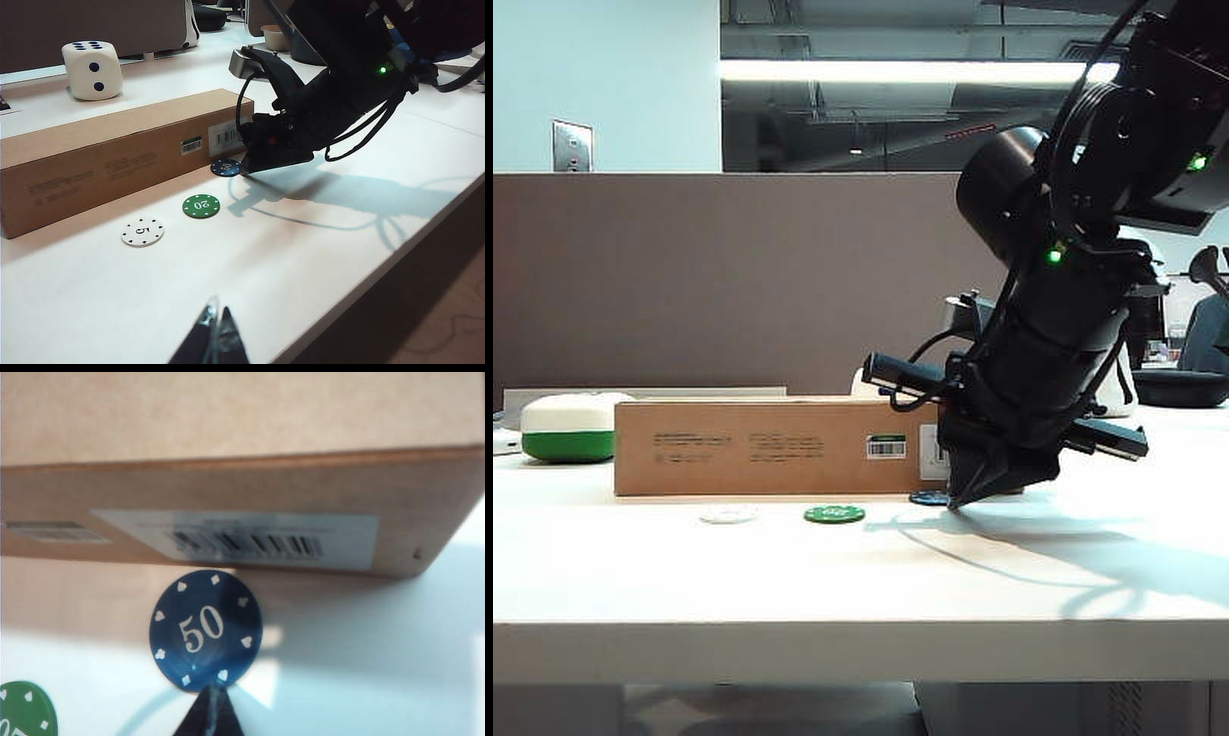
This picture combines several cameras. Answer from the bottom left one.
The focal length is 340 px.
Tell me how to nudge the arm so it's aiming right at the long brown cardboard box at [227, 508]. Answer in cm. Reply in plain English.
0.5 centimeters right and 5.5 centimeters up should do it.
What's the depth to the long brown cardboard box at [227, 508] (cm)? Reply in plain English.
I'd say 6.4 centimeters.
